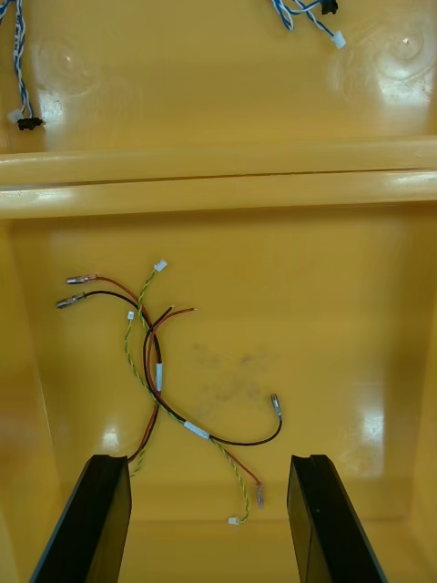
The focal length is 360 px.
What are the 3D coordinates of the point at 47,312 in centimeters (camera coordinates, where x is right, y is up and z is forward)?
(-12.1, -1.6, 26.5)

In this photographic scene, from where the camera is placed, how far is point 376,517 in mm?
308

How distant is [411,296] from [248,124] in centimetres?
16.4

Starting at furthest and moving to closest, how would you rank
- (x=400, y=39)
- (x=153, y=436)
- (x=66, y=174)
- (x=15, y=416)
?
(x=153, y=436), (x=15, y=416), (x=400, y=39), (x=66, y=174)

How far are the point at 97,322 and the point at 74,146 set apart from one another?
0.122m

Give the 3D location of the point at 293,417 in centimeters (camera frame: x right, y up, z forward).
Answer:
(6.6, -10.0, 28.4)

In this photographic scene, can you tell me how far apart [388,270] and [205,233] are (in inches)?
5.13

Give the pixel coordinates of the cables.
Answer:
(155, 357)

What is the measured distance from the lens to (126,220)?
0.807ft

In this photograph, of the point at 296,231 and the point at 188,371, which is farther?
the point at 188,371

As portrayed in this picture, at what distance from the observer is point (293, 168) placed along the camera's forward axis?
17.4 cm

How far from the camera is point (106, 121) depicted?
229 millimetres

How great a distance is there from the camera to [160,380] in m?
0.273

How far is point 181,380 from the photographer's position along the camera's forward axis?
0.909ft

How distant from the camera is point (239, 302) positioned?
259 millimetres

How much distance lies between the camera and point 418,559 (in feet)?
0.920

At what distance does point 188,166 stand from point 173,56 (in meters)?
0.094

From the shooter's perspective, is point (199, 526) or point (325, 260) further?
point (199, 526)
